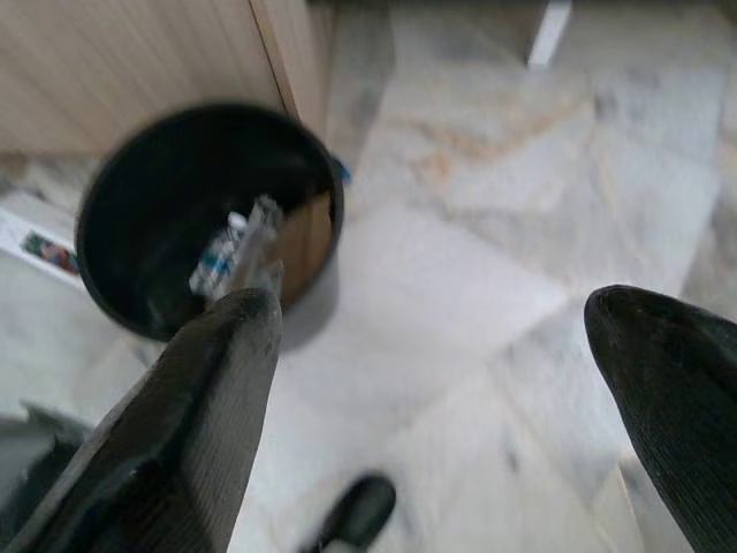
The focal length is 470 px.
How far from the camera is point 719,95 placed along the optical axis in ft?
2.706

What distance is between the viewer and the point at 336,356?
0.703 meters

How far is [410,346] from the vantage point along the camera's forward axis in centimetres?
70.2

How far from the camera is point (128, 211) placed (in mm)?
568

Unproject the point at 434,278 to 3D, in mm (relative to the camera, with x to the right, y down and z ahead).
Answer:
(105, 6, 735)

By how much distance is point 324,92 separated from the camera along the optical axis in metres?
0.808

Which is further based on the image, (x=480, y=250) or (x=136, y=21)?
(x=480, y=250)

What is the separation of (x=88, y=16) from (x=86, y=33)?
0.027 m

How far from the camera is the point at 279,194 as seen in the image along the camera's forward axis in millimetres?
674

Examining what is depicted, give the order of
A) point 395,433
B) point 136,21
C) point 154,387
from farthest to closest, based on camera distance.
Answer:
1. point 395,433
2. point 136,21
3. point 154,387

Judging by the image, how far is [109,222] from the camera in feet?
1.773

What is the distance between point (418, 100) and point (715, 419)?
0.860 meters

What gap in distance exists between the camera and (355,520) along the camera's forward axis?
23.68 inches

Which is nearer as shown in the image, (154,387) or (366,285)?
(154,387)

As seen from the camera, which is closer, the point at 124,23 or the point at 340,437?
the point at 124,23

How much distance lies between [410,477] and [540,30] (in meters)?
0.750

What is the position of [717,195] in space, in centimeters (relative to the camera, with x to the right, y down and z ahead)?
(57.4, -13.0, 75.7)

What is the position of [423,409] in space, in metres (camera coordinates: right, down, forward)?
(0.080, 0.195, 0.672)

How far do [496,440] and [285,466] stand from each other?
0.987 feet

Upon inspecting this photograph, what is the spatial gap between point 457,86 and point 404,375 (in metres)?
0.536

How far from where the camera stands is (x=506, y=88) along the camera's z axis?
0.853 m

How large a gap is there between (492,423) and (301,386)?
0.281 meters

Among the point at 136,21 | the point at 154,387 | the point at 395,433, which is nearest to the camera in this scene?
the point at 154,387
